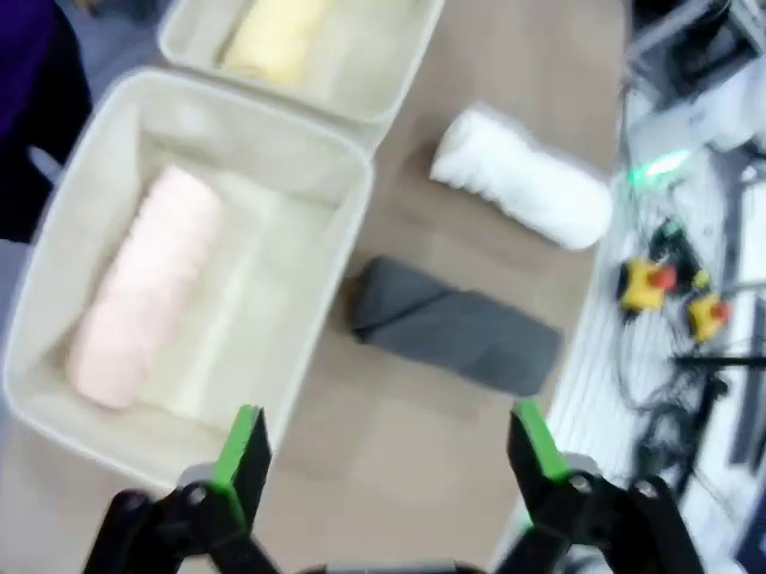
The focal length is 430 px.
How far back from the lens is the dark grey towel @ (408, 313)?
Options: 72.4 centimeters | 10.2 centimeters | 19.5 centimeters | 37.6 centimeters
37.6 centimeters
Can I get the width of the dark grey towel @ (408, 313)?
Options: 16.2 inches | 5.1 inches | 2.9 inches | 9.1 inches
2.9 inches
